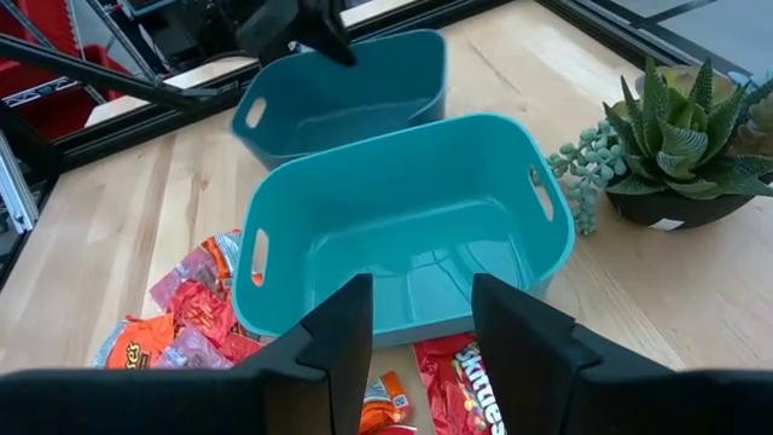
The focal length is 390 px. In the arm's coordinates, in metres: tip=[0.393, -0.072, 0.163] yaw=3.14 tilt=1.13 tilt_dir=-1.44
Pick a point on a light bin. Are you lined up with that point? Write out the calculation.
Light bin: at (404, 242)
Spot straight below the gripper: below the picture
Error right in the picture ≈ -0.041 m
Error up in the picture ≈ 0.149 m
Picture right, in the arm's axes = (cos(yaw), sin(yaw)) = (cos(3.14), sin(3.14)) = (-1.000, 0.002)
Picture up, in the arm's axes = (-sin(yaw), cos(yaw)) = (-0.002, -1.000)
Move = error right × picture right + error up × picture up = -0.041 × (-1.000, 0.002) + 0.149 × (-0.002, -1.000) = (0.041, -0.149) m
New position = tip + move = (0.393, -0.072) + (0.041, -0.149) = (0.434, -0.221) m
Distance to move = √(0.041² + (-0.149)²) = 0.155 m
Lined up (within 0.02 m)? 0.155 ≥ 0.02, so no
